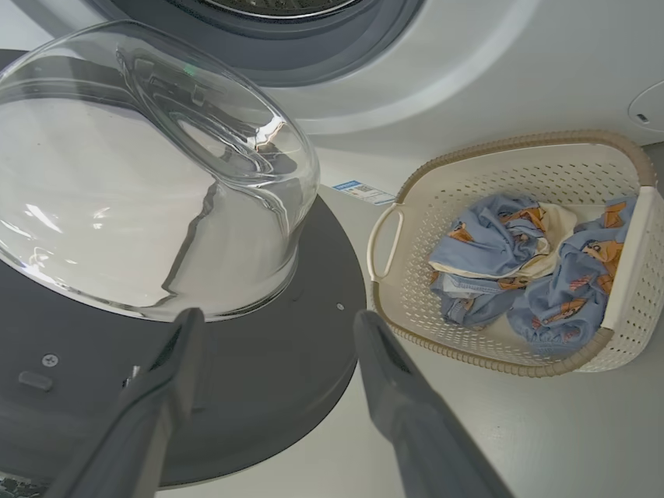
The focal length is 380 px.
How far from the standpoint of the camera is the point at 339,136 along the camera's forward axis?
0.529 metres

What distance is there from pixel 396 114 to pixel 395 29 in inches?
4.76

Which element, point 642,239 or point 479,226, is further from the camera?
point 479,226

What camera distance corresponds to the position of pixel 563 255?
15.99 inches

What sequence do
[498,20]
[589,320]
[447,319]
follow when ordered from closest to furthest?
[498,20] → [589,320] → [447,319]

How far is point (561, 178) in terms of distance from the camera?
46.4cm

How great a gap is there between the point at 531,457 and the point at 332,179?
0.464 metres

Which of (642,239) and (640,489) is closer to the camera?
(642,239)

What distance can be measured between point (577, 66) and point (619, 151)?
3.21 inches

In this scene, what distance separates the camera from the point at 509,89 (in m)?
0.388

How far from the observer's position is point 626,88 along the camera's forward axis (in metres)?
0.363

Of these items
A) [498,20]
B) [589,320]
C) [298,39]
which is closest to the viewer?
[498,20]

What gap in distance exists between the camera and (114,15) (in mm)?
362

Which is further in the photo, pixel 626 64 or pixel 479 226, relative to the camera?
pixel 479 226

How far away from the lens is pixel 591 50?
329 millimetres

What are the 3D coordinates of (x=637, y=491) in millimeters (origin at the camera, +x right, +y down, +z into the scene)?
(284, 226, 391)

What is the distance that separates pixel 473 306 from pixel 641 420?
0.198 metres

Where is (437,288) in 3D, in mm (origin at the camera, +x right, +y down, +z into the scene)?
(143, 55, 569)

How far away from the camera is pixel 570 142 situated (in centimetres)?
40.5

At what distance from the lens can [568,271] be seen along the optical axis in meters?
0.398

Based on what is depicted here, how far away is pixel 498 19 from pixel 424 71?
0.088m

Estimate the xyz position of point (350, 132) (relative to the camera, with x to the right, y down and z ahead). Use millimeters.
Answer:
(23, -150, 517)

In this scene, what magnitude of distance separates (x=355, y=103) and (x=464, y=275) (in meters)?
0.248
